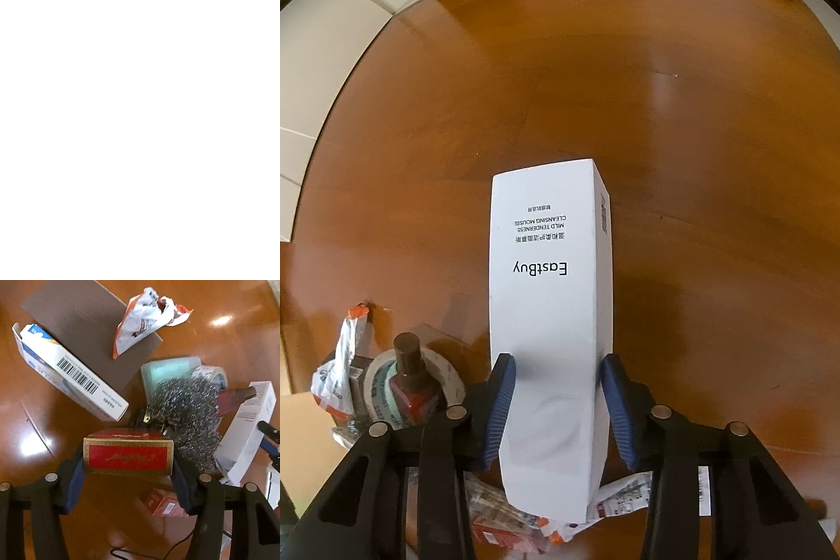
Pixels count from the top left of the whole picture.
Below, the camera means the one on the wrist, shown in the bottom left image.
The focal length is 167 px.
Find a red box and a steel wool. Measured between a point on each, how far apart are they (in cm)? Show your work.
Red box: pixel (127, 457), depth ≈ 9.1 cm
Steel wool: pixel (183, 417), depth ≈ 15.1 cm
Offset in the image plane ≈ 5.6 cm
Depth offset = 15.1 - 9.1 = 6.0 cm
Distance = sqrt(offset in the image plane^2 + depth offset^2) = sqrt(5.6^2 + 6.0^2) = 8.2 cm
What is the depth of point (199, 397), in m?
0.150
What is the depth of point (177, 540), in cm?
22.9
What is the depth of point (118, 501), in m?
0.187
